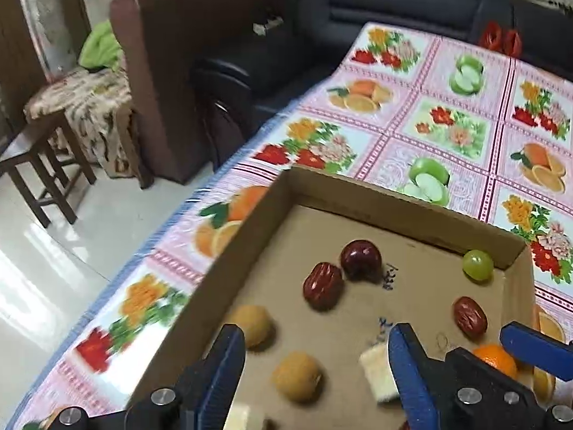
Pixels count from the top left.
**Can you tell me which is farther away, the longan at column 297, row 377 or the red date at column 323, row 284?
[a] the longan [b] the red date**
b

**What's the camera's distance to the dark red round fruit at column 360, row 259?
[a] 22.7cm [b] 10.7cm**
a

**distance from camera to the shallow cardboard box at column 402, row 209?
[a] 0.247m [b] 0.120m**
a

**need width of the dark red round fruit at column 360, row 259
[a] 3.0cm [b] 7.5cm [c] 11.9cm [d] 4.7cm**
a

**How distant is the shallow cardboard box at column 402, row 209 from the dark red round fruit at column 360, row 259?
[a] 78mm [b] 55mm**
b

